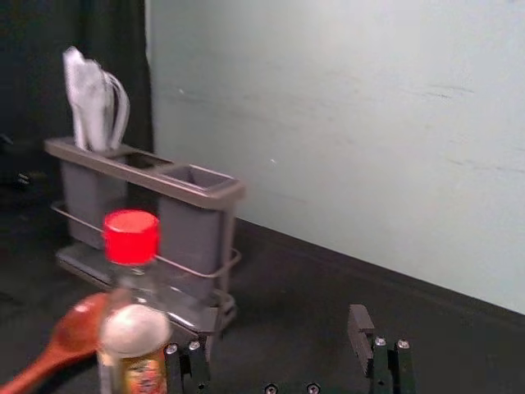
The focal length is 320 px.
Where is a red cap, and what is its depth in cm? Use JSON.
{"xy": [130, 229], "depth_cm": 17.8}
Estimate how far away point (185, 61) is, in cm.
89.7
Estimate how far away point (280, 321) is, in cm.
37.3
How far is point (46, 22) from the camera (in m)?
0.76
